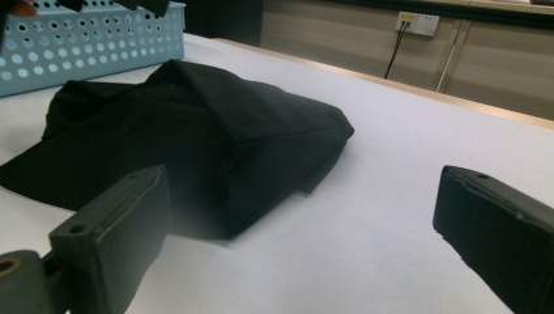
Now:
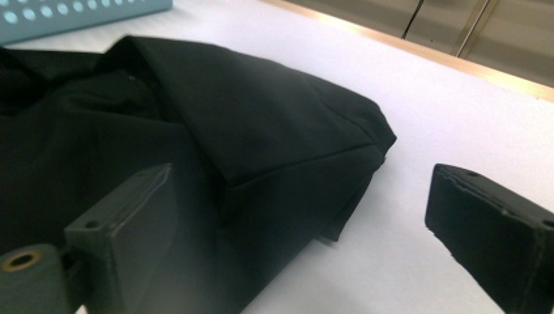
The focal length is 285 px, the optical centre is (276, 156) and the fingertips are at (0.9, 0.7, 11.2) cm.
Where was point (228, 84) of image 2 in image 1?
[234, 90]
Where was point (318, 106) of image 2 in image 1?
[294, 106]
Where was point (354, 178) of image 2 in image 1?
[321, 149]
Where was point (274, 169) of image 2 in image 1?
[265, 138]
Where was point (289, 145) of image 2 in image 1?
[275, 126]
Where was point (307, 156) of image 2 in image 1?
[287, 132]
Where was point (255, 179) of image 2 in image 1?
[253, 143]
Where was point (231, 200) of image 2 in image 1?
[236, 156]
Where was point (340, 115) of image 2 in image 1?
[311, 114]
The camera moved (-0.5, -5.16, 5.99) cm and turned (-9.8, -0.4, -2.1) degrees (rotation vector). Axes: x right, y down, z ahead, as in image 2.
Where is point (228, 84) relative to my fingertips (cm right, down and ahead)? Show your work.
Same point in image 1: (234, 90)
Lens distortion: small
Without the rotation = (234, 90) rotated by (9.8, 0.4, 2.1) degrees = (237, 34)
Shift in y = 34 - 84 = -50 px
Pixels from centre = 34 - 156 = -122 px
Depth = (focal length × move down - pixels from centre × move ahead) / shift = (285 × (-5.16) - (-122) × 5.99) / (-50) = (-1470.6 - (-730.78)) / (-50) = -739.82 / (-50) = 14.8 cm
Right of the camera = (x - centre x) × depth / focal length = (228 - 276) × 14.8 / 285 = -2.5 cm
Down from the camera = (y - centre y) × depth / focal length = (84 - 156) × 14.8 / 285 = -3.7 cm
Offset = (right, down, depth) - fingertips = (-2.5, -3.7, 14.8) - (0.9, 0.7, 11.2) = (-3.4, -4.4, 3.6) cm
Is that point where the fingertips would close? no
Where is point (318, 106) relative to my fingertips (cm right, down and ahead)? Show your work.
Same point in image 1: (294, 106)
Lens distortion: small
Without the rotation = (294, 106) rotated by (9.8, 0.4, 2.1) degrees = (300, 54)
Shift in y = 54 - 106 = -52 px
Pixels from centre = 54 - 156 = -102 px
Depth = (focal length × move down - pixels from centre × move ahead) / shift = (285 × (-5.16) - (-102) × 5.99) / (-52) = (-1470.6 - (-610.98)) / (-52) = -859.62 / (-52) = 16.5 cm
Right of the camera = (x - centre x) × depth / focal length = (318 - 276) × 16.5 / 285 = 2.4 cm
Down from the camera = (y - centre y) × depth / focal length = (106 - 156) × 16.5 / 285 = -2.9 cm
Offset = (right, down, depth) - fingertips = (2.4, -2.9, 16.5) - (0.9, 0.7, 11.2) = (1.5, -3.6, 5.3) cm
Is that point where the fingertips would close? no
